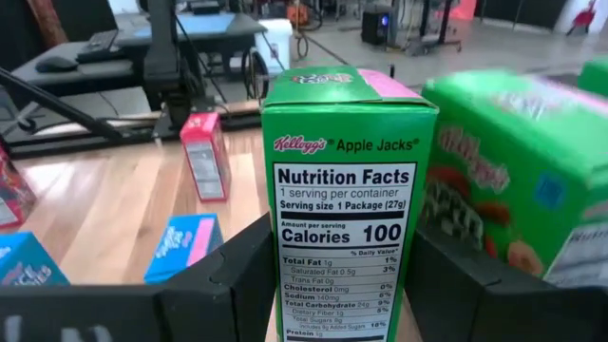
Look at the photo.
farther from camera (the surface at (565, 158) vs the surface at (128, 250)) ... The surface at (128, 250).
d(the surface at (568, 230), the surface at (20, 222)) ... 25.1 inches.
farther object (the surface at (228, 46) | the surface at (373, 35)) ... The surface at (373, 35).
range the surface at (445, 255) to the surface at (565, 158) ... 1.5 inches.
